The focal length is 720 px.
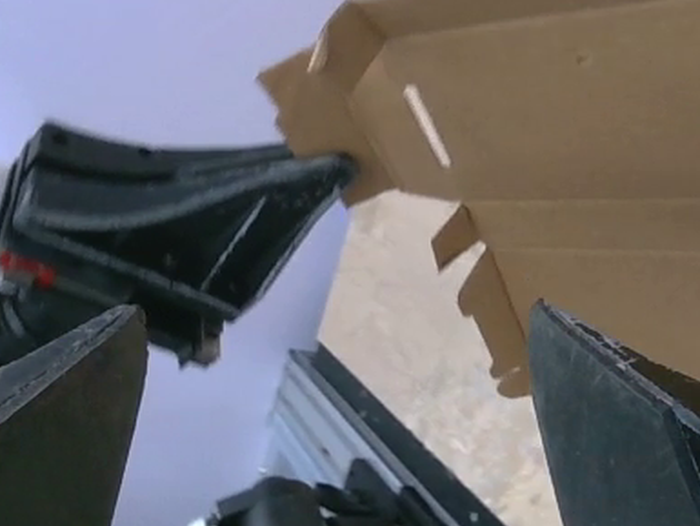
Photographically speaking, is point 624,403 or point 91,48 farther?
point 91,48

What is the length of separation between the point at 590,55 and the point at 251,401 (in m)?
0.677

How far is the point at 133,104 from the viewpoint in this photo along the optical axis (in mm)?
674

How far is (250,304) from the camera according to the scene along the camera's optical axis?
296 mm

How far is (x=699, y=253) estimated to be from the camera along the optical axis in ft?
0.789

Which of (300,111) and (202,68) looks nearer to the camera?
(300,111)

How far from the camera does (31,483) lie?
0.094 metres

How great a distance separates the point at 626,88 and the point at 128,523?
2.493 feet

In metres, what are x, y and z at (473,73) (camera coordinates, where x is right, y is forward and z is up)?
(0.038, 0.218, 0.058)

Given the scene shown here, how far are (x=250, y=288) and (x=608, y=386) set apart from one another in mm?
205

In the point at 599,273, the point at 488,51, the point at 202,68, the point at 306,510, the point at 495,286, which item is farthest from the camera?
the point at 202,68

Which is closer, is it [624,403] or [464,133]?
[624,403]

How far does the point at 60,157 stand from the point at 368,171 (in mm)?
116

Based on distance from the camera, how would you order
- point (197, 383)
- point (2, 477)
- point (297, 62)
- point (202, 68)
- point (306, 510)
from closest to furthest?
point (2, 477) → point (297, 62) → point (306, 510) → point (202, 68) → point (197, 383)

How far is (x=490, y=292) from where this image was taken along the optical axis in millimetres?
290

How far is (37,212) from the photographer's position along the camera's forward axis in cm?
24.3

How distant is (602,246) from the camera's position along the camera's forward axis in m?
0.256

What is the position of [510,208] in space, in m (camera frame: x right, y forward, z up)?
(0.058, 0.261, 0.020)

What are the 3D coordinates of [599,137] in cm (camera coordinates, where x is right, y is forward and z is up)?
(7.6, 21.8, 3.9)

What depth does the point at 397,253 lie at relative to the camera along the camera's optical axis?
0.664m

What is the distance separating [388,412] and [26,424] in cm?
55.7

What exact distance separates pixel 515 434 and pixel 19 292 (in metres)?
0.347

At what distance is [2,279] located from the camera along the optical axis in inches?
9.82
